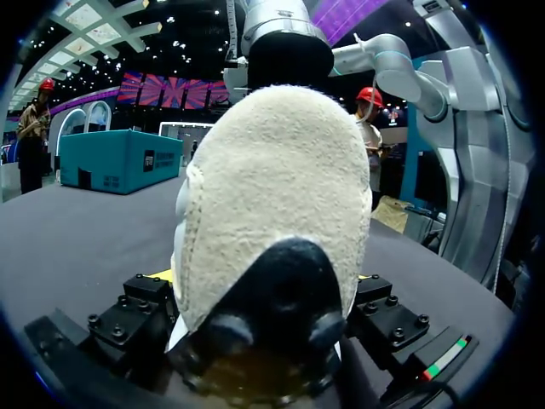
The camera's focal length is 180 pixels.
The extra depth of pixel (394, 215) over pixel (288, 313) is 165 cm.
The actual distance between pixel (288, 313) and pixel (393, 105) is close to 493 cm.
Comparing how far pixel (265, 142) and pixel (394, 174) are from the camera, the farther is pixel (394, 174).
The camera is separated from pixel (393, 105) by 304 cm.
